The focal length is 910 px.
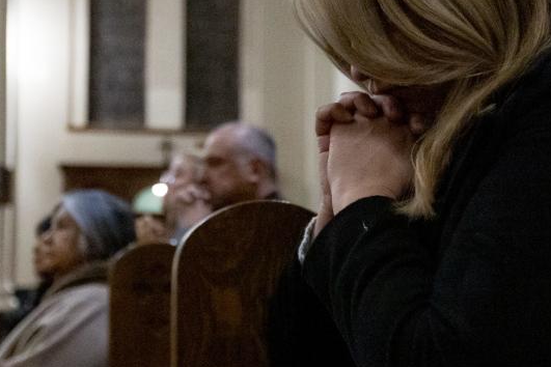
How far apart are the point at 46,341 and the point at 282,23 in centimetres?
797

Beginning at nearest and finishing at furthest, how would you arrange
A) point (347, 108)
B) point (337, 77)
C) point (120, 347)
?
1. point (347, 108)
2. point (120, 347)
3. point (337, 77)

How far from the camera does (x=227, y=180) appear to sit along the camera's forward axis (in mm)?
3203

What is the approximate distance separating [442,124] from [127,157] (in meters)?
9.07

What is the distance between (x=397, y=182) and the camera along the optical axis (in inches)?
41.4

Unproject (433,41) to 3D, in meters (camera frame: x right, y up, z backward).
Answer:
(0.17, 0.16, -1.01)

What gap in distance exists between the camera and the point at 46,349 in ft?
9.08

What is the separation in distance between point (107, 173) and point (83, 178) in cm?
26

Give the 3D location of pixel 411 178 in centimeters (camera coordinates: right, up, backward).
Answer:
(16, 1, -107)

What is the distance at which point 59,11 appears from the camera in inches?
393

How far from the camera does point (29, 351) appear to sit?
2766mm

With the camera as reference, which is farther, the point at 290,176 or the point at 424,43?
the point at 290,176

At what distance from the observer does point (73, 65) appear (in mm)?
9979

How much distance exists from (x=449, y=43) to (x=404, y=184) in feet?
0.55

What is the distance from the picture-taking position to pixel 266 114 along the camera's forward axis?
33.6 ft

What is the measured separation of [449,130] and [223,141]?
223 centimetres

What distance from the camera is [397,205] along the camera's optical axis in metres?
1.00

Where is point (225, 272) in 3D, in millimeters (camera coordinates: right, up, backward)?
(-82, -145, -1500)

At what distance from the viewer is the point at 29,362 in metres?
2.74

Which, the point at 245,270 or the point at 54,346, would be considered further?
the point at 54,346

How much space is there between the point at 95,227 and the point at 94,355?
2.35ft

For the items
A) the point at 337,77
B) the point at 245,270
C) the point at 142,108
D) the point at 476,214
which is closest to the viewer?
the point at 476,214

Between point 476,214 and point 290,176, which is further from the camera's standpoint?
point 290,176
